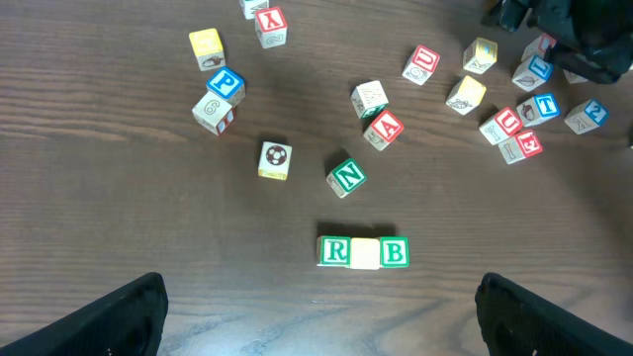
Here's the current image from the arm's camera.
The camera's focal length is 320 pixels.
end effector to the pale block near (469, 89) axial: 13 in.
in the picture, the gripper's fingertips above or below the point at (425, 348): Above.
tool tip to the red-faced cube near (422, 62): 14 in.
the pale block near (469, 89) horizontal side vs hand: Right.
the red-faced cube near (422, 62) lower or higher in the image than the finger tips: Higher.
